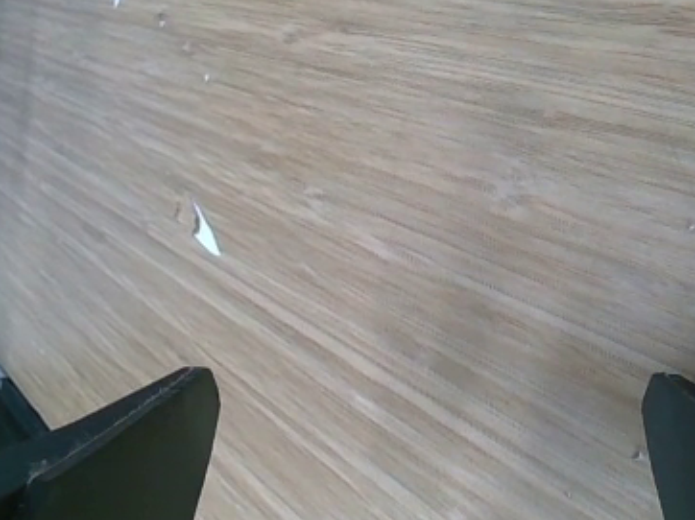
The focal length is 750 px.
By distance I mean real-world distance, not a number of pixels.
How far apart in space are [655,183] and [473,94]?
5.6 centimetres

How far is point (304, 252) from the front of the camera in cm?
23.9

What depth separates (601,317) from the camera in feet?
0.511

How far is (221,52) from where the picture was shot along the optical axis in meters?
0.280

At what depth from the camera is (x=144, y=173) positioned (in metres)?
0.325

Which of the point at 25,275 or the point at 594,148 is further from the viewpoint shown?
the point at 25,275

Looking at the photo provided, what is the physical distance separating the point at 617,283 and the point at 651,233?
0.042ft

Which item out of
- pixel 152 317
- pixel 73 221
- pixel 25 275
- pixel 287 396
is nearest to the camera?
pixel 287 396

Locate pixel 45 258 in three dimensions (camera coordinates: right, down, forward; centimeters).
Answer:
(-15.7, 0.0, 41.4)

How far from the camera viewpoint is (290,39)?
0.247 m

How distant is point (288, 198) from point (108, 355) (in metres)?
0.151

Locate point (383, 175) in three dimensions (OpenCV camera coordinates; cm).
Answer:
(1.0, -2.3, 21.1)

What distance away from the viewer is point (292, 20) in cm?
24.7

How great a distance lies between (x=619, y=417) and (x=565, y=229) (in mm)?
43

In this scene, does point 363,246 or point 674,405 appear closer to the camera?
point 674,405

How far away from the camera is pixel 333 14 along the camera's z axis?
23.1cm

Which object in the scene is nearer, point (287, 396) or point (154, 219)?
point (287, 396)

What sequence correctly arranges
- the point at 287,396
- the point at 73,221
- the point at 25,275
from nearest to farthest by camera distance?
the point at 287,396
the point at 73,221
the point at 25,275

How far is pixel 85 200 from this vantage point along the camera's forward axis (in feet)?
1.225

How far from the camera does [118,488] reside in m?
0.110

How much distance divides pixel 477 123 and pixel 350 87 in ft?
0.170

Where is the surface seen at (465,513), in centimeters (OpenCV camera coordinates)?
(3.0, 6.4, 18.4)

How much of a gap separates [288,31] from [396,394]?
12.2 cm
